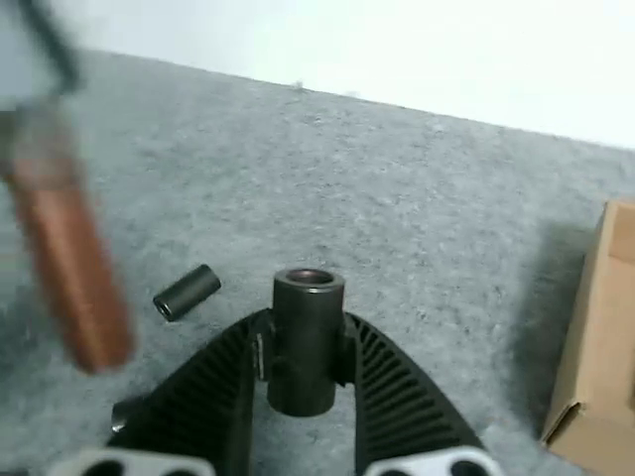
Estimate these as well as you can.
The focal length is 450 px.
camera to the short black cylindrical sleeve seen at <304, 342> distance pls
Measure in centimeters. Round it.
About 11 centimeters
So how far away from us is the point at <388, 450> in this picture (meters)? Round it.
About 0.08 meters
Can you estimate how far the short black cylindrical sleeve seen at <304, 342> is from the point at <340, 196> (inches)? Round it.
About 9 inches
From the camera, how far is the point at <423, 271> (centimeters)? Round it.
About 28 centimeters
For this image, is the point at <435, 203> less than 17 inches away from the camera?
Yes
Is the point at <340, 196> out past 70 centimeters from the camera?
No
